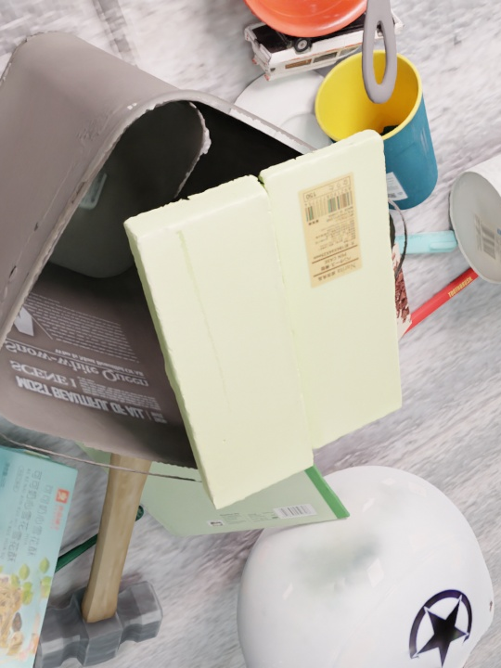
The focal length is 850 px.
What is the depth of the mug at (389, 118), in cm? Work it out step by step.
Edges: (401, 56), (401, 209)
Actual span: about 11.8 cm
Span in pixels = 209 - 56 = 153 px
Distance from the camera = focal length * actual span / span in pixels = 850 * 11.8 / 153 = 65.6 cm
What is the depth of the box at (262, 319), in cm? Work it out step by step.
Edges: (218, 185), (312, 466)
Actual span: about 15.5 cm
Span in pixels = sqrt((312 - 218)^2 + (466 - 185)^2) = 296 px
Distance from the camera = focal length * actual span / span in pixels = 850 * 15.5 / 296 = 44.5 cm
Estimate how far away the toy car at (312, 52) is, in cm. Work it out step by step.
Edges: (245, 40), (362, 32)
Actual span: about 8.4 cm
Span in pixels = sqrt((362 - 245)^2 + (40 - 32)^2) = 117 px
Distance from the camera = focal length * actual span / span in pixels = 850 * 8.4 / 117 = 61.0 cm
